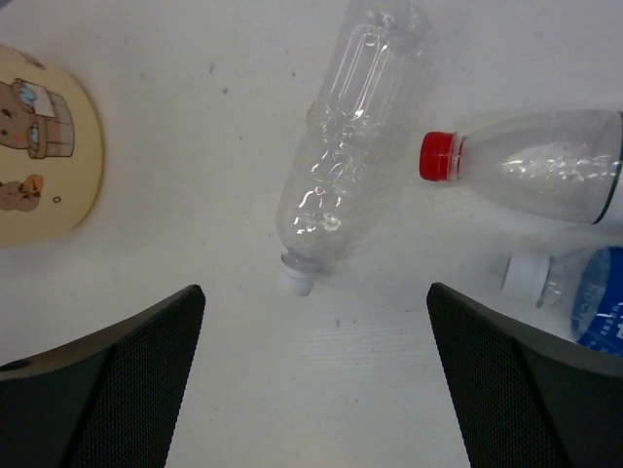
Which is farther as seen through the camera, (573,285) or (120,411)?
(573,285)

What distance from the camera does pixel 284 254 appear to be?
318mm

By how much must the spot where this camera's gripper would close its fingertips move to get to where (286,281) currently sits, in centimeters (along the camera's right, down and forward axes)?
(-2.5, 1.5, 15.8)

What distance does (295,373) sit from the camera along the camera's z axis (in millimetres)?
345

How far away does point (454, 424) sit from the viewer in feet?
0.955

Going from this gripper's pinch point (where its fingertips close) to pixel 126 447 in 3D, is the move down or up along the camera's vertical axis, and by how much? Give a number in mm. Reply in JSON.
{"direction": "down", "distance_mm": 31}

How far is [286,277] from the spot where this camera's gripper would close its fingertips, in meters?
0.160

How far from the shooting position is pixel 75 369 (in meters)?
0.072

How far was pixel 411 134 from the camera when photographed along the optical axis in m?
0.286

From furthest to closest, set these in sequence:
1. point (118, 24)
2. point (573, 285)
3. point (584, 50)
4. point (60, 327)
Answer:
point (60, 327)
point (118, 24)
point (584, 50)
point (573, 285)

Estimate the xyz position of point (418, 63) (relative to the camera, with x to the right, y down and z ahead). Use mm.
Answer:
(73, -129, 280)

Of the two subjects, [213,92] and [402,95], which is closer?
[402,95]

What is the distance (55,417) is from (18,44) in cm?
58.6

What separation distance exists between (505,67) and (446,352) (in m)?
0.216

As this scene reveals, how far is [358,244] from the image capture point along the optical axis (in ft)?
1.020

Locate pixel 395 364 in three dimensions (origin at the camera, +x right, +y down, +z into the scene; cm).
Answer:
(6.1, 9.9, 30.6)

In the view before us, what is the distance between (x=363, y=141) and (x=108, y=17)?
323mm

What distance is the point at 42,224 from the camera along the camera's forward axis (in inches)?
15.44

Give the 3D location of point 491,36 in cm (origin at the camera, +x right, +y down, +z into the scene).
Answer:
(11.7, -13.9, 25.9)

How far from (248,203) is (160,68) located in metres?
0.170

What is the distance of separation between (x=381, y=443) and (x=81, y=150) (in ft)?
1.316

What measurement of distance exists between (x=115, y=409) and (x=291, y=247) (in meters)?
0.244

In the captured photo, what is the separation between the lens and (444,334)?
13.4cm

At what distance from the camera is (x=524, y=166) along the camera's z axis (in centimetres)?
22.0

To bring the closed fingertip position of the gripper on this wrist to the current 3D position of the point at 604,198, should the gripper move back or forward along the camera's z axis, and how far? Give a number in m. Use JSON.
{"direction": "forward", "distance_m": 0.046}

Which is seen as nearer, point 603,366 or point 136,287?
point 603,366

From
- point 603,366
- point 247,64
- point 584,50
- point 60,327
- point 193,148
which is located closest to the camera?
point 603,366
